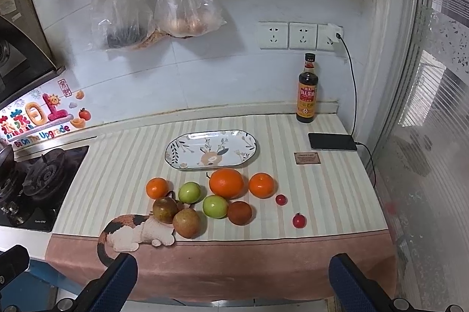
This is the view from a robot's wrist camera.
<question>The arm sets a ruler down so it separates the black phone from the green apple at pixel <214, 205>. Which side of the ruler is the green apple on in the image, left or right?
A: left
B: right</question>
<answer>A</answer>
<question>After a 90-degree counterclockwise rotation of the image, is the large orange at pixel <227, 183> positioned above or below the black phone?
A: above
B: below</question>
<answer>B</answer>
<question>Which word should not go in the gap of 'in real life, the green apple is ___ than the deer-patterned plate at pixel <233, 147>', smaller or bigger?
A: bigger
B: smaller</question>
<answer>A</answer>
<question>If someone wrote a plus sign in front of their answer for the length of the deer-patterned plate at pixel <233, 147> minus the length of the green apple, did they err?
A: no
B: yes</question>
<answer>A</answer>
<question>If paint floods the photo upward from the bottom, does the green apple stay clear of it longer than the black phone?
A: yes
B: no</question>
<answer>B</answer>
